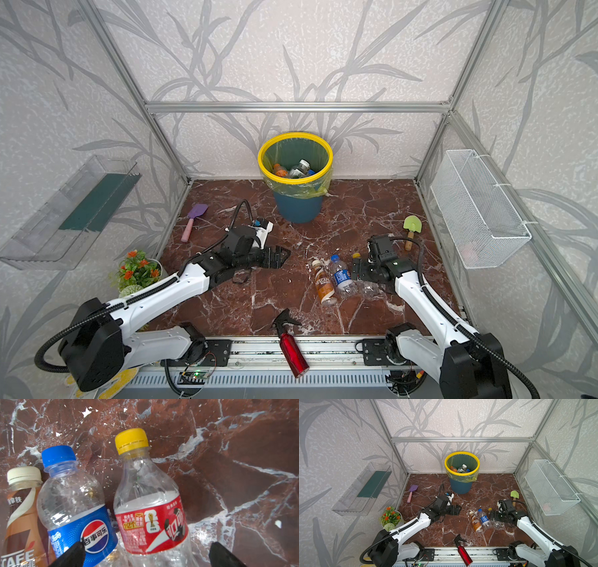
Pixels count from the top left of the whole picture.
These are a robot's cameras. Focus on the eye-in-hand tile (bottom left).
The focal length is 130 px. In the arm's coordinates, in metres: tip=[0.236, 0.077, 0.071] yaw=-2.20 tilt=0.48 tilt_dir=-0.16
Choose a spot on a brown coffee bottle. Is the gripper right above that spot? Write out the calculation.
Brown coffee bottle: pixel (21, 537)
Spot straight below the gripper: (145, 544)
Gap right in the image ≈ -0.136 m
Gap up in the image ≈ -0.015 m (as if seen from straight overhead; perspective puts the point's pixel above the landing spot)
Image right, in the arm's axes = (cos(yaw), sin(yaw)) = (cos(-2.20), sin(-2.20)) = (-0.589, -0.808)
Image up, in the arm's axes = (-sin(yaw), cos(yaw)) = (0.808, -0.589)
Move = gap right * image right + gap up * image up = -0.136 * (-0.589, -0.808) + (-0.015) * (0.808, -0.589) = (0.068, 0.119) m
Target = tip + move = (0.236, 0.077) + (0.068, 0.119) = (0.304, 0.196) m
Distance to move = sqrt(0.068^2 + 0.119^2) = 0.137 m
Lined up (within 0.02 m)? 0.137 >= 0.02, so no
